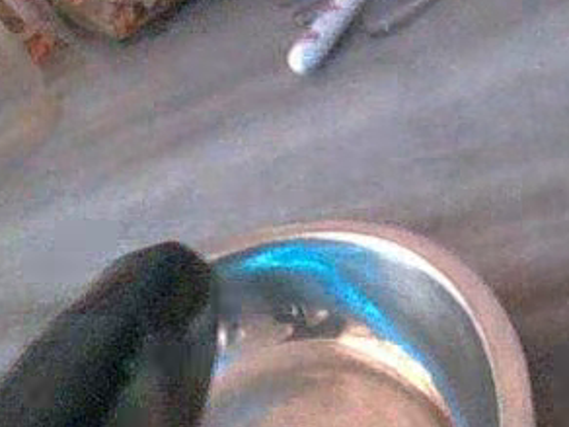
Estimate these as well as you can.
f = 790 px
Question: Let me check the distance from the surface at (320, 24) to the surface at (139, 211). I need it in centimetres. Number only.
Answer: 10.1

Question: How do the surface at (230, 385) and the surface at (139, 211) compare, which is closer to the camera?
Answer: surface at (230, 385)

Question: Tell me the depth offset from the surface at (94, 219) to the surface at (28, 168). I need it in centimetres. Number only.
Answer: 8.1

Question: depth of the surface at (14, 398)
I need it in centimetres. Number only.
Answer: 6.8

Question: Find the depth of the surface at (158, 26). I need it in centimetres. Number only.
Answer: 44.8

Question: From this vantage point, how far off is the surface at (320, 24)? I need it in centimetres. Number only.
Answer: 31.6

